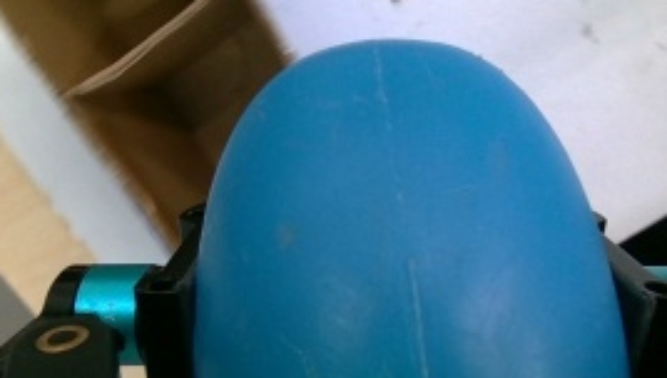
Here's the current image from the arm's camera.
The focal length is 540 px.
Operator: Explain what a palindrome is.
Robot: A palindrome is a word or phrase that reads the same forwards and backwards, such as "level".
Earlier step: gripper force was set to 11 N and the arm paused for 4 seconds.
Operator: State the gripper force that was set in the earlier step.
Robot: The gripper force was set to 11 N.
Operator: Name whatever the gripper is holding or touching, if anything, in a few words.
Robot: Nothing that can be seen
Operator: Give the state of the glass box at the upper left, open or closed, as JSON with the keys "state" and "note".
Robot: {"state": "open", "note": "the box is brown cardboard, not glass"}
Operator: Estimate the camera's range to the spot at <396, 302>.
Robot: 6.7cm
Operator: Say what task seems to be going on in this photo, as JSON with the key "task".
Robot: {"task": "unclear; the gripper is near an open cardboard box on a white surface, possibly to put something in or take something out"}
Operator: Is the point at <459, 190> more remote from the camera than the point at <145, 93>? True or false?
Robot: false
